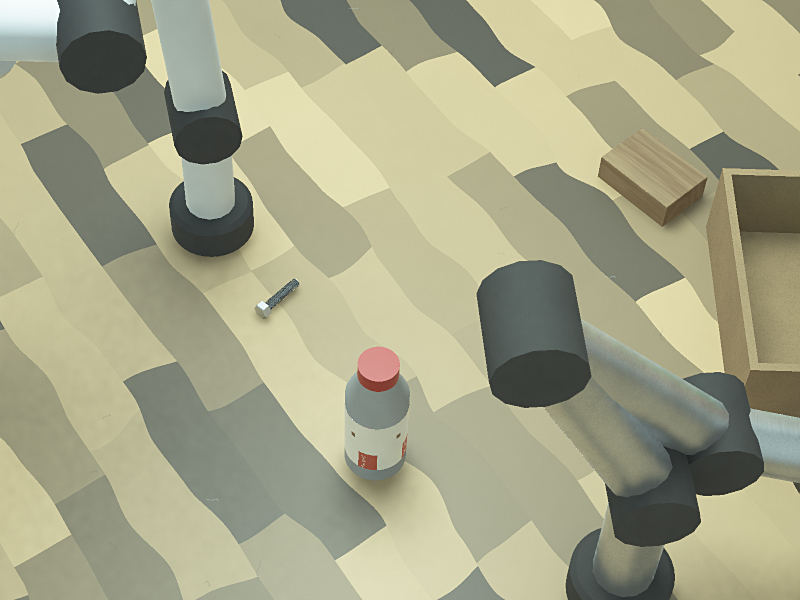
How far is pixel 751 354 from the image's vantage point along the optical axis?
1.234m

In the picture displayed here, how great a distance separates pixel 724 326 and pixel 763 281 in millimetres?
74

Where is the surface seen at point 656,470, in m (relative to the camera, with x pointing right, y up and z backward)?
(0.160, -0.107, -1.031)

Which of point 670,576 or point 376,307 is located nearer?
point 670,576

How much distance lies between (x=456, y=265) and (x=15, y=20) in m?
0.481

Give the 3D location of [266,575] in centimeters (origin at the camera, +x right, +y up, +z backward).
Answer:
(-9.7, -19.9, -119.3)

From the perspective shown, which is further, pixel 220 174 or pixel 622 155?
pixel 622 155

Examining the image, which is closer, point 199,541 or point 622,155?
point 199,541

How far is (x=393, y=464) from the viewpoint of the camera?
123.4 centimetres

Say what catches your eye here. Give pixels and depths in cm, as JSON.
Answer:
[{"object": "block", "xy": [652, 177], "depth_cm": 140.2}, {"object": "bottle", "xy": [376, 416], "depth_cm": 117.6}]

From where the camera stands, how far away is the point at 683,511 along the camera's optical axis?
1043 mm

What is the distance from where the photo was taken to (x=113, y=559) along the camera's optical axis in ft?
3.927

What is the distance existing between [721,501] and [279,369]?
0.356m

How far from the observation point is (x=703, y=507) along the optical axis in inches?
48.79

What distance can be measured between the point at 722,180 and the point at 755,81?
0.207m

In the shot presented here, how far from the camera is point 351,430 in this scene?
1.204 metres

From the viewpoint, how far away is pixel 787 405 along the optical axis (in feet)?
4.142

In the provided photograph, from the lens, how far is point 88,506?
1.222 m
